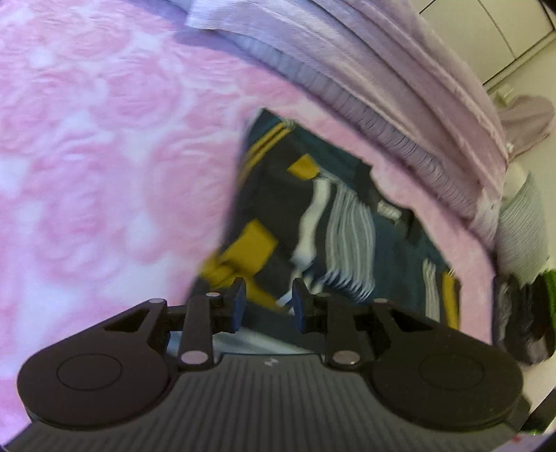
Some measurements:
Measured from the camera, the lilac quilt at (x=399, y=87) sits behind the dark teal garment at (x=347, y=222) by 0.068 m.
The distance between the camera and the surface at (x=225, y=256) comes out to 0.204 m.
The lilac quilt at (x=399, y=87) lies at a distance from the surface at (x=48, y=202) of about 0.500 m.
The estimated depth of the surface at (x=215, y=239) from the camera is 0.225 m.
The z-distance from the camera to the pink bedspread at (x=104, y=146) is 0.199 m.
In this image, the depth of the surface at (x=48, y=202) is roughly 0.153 m.
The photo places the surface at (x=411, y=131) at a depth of 0.413 m.
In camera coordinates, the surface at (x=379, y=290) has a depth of 0.279 m.
